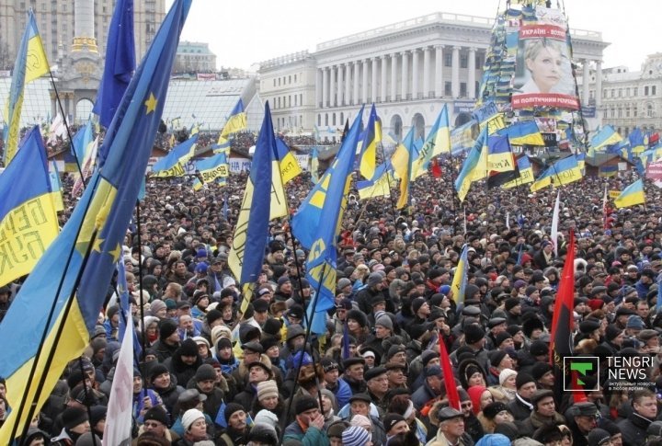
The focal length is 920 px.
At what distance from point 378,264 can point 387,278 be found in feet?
2.88

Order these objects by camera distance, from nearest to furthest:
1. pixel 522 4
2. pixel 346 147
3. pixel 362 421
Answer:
pixel 362 421 → pixel 346 147 → pixel 522 4

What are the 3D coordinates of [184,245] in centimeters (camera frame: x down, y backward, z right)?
(33, -1351, -216)

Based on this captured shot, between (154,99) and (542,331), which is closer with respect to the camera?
(154,99)

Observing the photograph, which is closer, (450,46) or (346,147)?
(346,147)

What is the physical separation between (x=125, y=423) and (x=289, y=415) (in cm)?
120

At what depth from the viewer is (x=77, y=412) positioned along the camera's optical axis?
16.1 ft

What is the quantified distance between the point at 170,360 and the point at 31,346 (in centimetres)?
234

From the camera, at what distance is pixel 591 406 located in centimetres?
543

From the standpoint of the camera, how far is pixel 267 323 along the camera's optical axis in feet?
23.4

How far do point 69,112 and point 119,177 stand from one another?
2498 inches

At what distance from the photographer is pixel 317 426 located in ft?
16.4

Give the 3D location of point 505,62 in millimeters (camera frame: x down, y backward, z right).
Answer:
(-7463, -42781, 8128)

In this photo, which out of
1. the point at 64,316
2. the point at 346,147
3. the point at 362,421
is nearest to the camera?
the point at 64,316

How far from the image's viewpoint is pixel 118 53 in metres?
5.70

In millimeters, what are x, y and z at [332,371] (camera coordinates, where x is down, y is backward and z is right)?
(976, -6047, 9)

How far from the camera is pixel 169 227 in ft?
49.9

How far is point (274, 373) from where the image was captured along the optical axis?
6301 mm

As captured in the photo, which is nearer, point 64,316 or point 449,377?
point 64,316

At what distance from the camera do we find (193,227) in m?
16.6

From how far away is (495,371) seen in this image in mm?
6680

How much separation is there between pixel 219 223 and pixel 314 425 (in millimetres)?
11516

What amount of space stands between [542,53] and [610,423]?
124 feet
